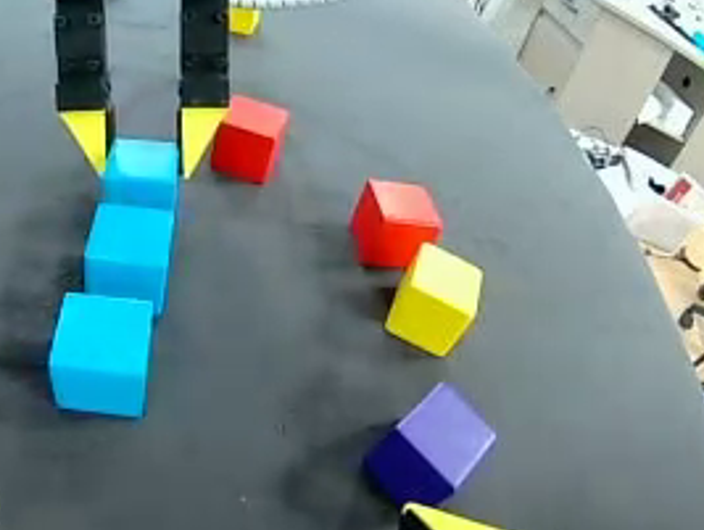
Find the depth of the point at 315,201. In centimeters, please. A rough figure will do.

29

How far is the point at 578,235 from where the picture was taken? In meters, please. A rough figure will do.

0.36

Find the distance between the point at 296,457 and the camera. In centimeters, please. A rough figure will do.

19

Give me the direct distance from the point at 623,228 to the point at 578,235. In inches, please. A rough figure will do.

3

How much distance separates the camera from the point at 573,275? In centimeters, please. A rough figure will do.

33

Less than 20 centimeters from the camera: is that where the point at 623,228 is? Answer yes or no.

no

